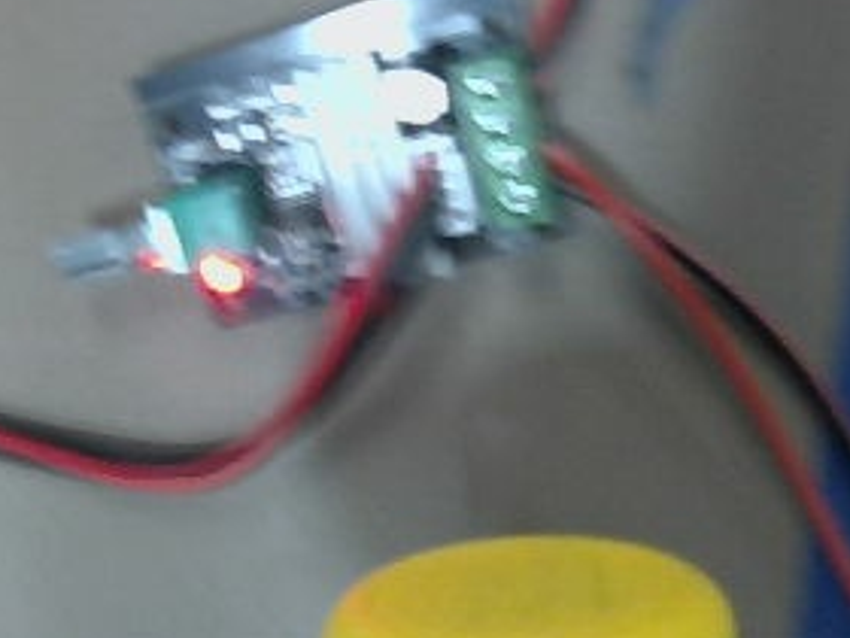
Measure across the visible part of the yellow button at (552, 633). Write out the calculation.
Actual span ≈ 4.2 cm
Edge pixels: (326, 633), (733, 633)
Span in pixels = 733 − 326 = 407 px
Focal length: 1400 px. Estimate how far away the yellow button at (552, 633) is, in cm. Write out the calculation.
Depth = focal length × actual span ÷ span in pixels = 1400 × 4.2 ÷ 407 = 14.4 cm
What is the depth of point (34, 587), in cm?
20.8
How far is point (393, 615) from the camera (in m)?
0.148
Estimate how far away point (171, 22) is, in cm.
18.8
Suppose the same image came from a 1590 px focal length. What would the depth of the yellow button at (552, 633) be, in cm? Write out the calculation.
Depth = focal length × actual span ÷ span in pixels = 1590 × 4.2 ÷ 407 = 16.4 cm
